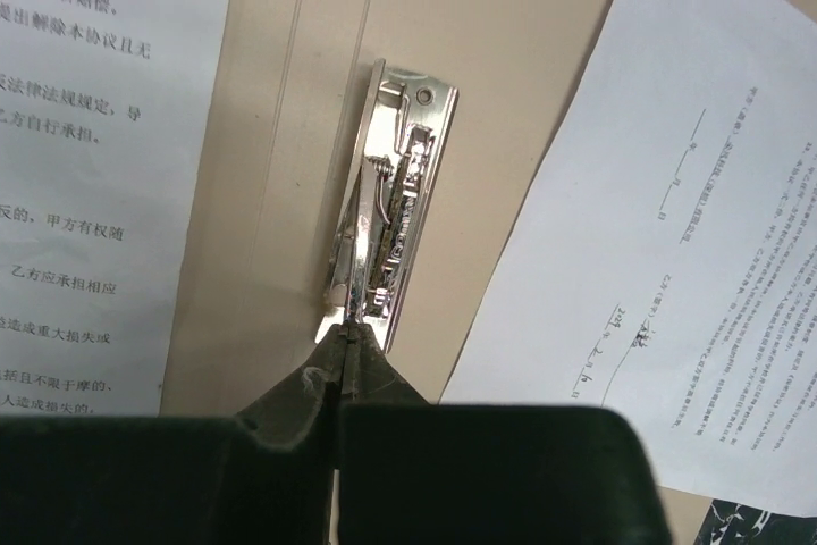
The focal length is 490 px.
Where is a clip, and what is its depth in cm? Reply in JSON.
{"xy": [411, 101], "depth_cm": 15.6}
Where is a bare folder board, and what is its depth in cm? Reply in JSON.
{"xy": [505, 48], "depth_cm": 16.6}
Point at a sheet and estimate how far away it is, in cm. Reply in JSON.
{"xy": [665, 312], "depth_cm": 21.3}
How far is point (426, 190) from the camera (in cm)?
16.4
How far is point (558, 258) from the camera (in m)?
0.19
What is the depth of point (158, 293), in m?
0.16
